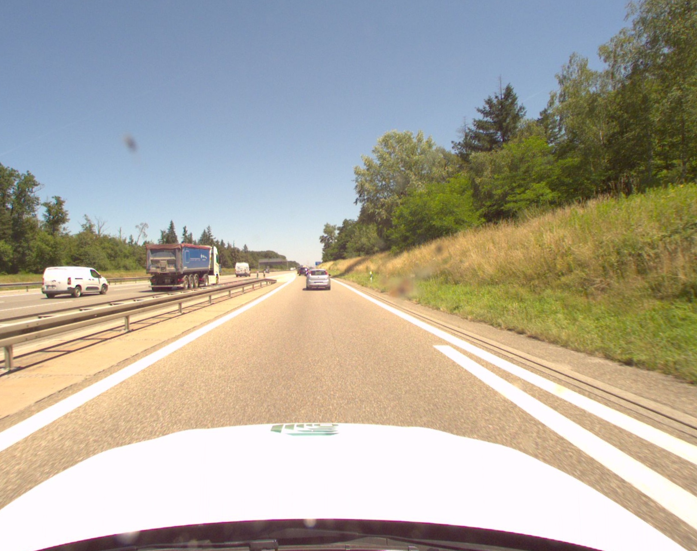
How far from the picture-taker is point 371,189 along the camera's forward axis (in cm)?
5777

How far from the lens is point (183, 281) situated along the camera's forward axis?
28.1 meters

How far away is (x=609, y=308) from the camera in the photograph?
28.6 feet

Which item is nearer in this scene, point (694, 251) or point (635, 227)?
point (694, 251)

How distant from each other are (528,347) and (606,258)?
3.99 meters

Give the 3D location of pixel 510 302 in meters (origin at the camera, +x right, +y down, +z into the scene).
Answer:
(4.14, 0.68, 11.55)

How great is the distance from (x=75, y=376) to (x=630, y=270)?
10.6 meters

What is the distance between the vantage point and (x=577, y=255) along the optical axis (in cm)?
1200

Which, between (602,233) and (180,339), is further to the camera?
(602,233)

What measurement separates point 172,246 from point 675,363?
2571 cm

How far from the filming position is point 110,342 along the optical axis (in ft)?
26.5

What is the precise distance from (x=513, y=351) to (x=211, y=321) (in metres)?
7.94

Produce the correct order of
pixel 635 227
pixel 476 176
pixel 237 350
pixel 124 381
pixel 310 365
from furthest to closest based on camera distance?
pixel 476 176 → pixel 635 227 → pixel 237 350 → pixel 310 365 → pixel 124 381

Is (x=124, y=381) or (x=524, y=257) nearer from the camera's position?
(x=124, y=381)

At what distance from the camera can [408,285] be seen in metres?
22.3

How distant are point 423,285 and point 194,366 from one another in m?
15.0

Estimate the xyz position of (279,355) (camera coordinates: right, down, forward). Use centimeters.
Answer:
(-124, 136, 709)

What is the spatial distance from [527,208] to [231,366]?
2781 centimetres

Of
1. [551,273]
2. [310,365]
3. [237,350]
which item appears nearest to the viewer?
[310,365]

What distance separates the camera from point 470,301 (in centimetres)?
1339

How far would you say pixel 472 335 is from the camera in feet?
30.7

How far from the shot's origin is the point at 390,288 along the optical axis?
24.2 m

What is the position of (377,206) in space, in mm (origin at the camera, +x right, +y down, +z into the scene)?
(3618, -9505, 59127)
